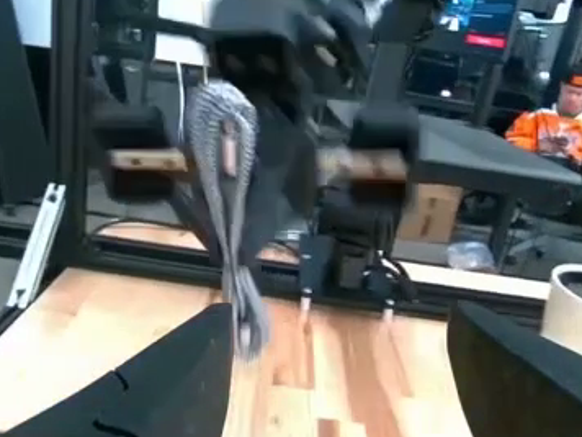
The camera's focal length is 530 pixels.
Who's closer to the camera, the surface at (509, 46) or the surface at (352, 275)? The surface at (352, 275).
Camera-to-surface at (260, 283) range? 26.5 inches.
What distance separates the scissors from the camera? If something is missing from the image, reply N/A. N/A
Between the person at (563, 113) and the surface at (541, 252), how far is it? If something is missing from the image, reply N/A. 31.2 inches.
